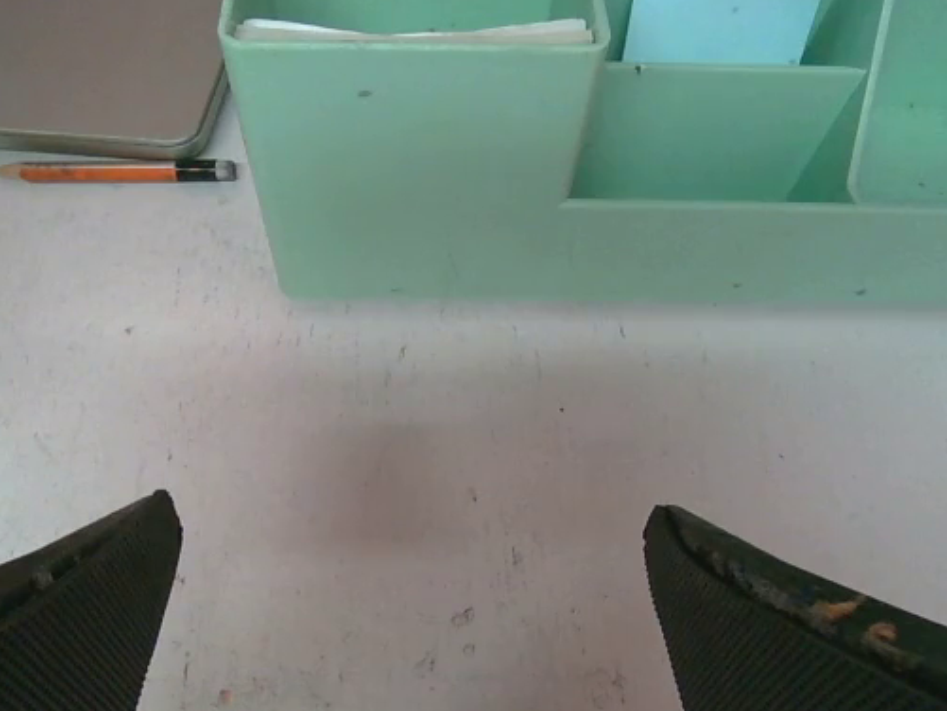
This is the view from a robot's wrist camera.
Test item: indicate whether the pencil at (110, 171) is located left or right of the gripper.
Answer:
left
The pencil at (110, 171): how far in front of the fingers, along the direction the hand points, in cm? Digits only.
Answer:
15.1
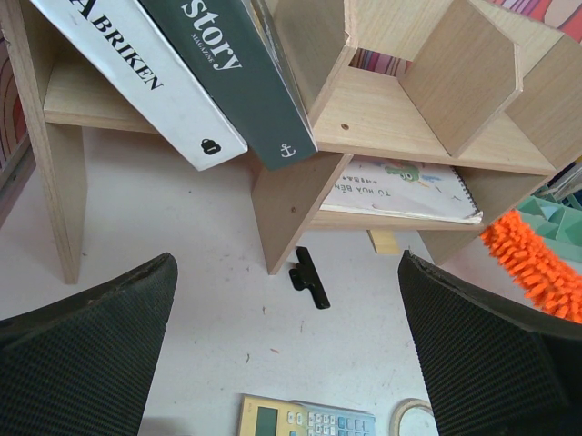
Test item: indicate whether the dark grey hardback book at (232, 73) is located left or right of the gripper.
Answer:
left
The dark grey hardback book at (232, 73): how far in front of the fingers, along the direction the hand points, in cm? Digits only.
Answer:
10.1
